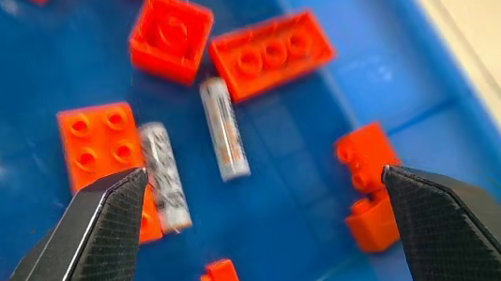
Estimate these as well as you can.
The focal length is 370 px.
**Question:** How long is the battery at x=233, y=163, measured along its longest visible side? Round it. Reply in plain English.
**Answer:** I'd guess 5 cm.

**Question:** Distance of the battery at x=233, y=163 from the lens? Round it. Reply in plain English.
**Answer:** The camera is 16 cm from the battery at x=233, y=163.

**Question:** How about the battery at x=233, y=163, does it exceed 2.3 cm across?
**Answer:** No.

